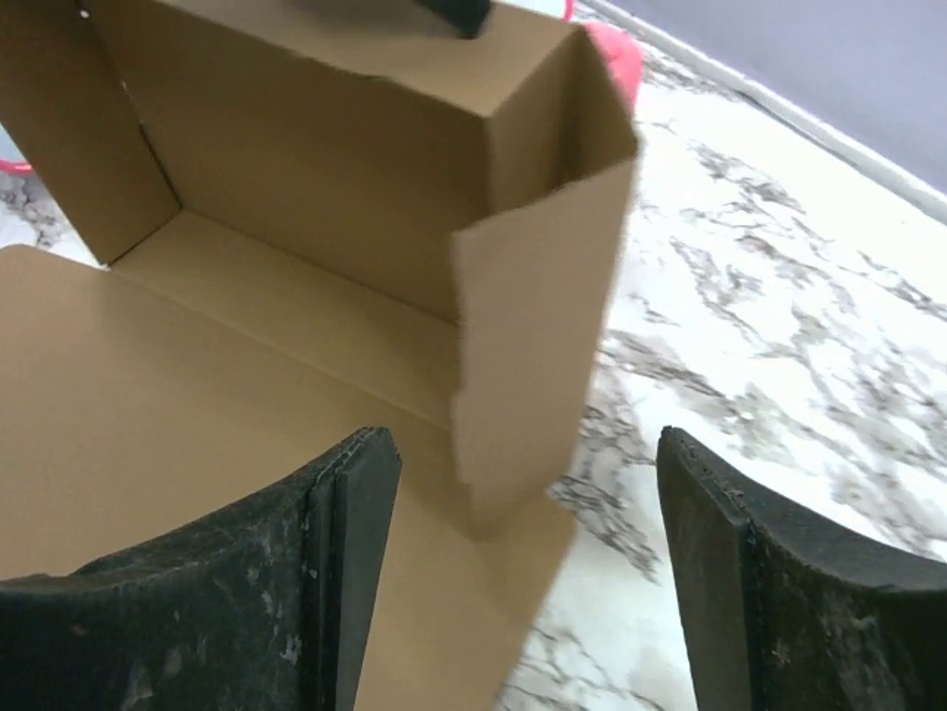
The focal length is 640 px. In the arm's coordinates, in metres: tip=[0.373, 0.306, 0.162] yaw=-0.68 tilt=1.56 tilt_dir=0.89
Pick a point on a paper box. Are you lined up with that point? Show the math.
Paper box: pixel (341, 185)
Going straight down, the gripper lands at: (511, 632)
Error right in the picture ~ -0.078 m
Error up in the picture ~ 0.146 m
Picture right, in the arm's axes = (cos(yaw), sin(yaw)) = (cos(-0.68), sin(-0.68)) = (0.778, -0.629)
Picture up, in the arm's axes = (-sin(yaw), cos(yaw)) = (0.629, 0.778)
Move = error right * picture right + error up * picture up = -0.078 * (0.778, -0.629) + 0.146 * (0.629, 0.778) = (0.031, 0.163) m
Target = tip + move = (0.373, 0.306) + (0.031, 0.163) = (0.404, 0.469) m
Distance to move = sqrt(0.031**2 + 0.163**2) = 0.166 m
Lined up (within 0.02 m)? 0.166 >= 0.02, so no
